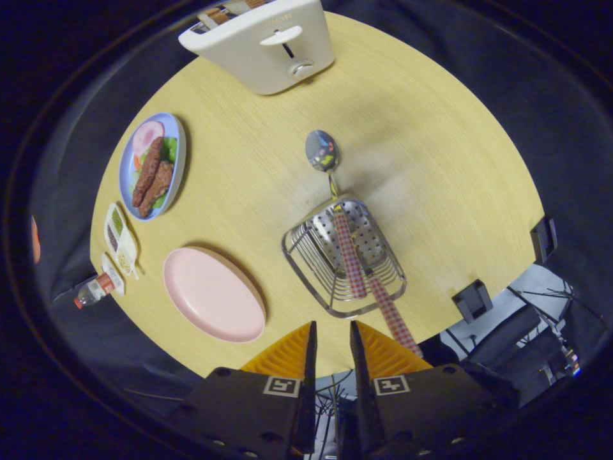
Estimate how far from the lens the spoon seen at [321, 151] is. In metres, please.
0.222
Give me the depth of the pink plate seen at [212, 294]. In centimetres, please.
31.4
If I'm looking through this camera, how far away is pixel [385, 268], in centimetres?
24.8
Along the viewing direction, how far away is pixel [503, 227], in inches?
7.9
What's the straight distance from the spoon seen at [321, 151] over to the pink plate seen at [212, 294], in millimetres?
306
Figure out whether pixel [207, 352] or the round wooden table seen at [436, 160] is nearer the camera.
round wooden table seen at [436, 160]
